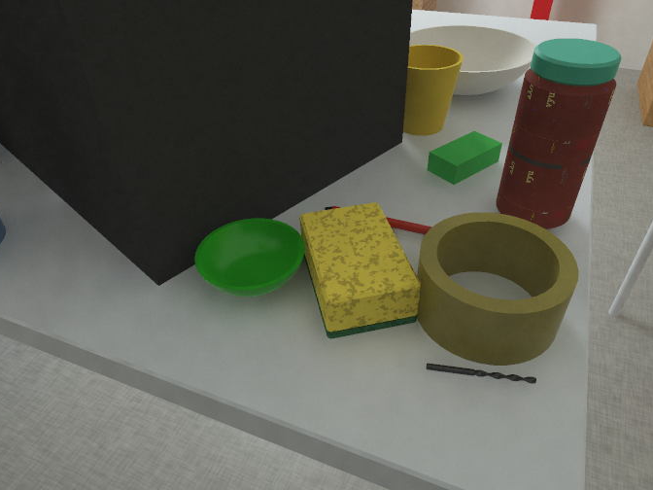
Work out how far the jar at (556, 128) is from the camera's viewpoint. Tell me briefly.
Estimated at 35.2 centimeters.
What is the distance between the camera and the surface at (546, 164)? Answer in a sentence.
It's roughly 37.0 centimeters from the lens.
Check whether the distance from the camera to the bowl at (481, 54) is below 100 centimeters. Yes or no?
yes
